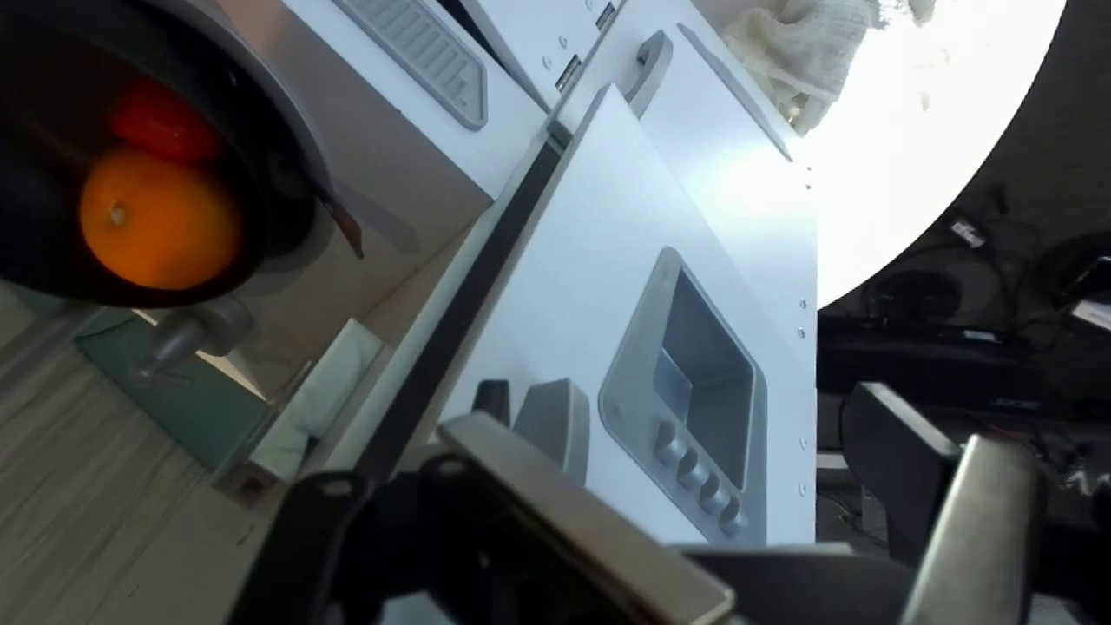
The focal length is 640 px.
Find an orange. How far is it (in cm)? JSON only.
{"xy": [160, 213], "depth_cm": 30.5}
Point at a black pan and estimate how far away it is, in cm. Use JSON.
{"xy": [71, 88], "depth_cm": 29.6}
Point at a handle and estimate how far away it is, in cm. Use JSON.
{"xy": [654, 55], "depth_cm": 41.8}
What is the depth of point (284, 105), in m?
0.29
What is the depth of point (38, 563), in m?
1.31
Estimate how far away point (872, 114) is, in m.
0.63
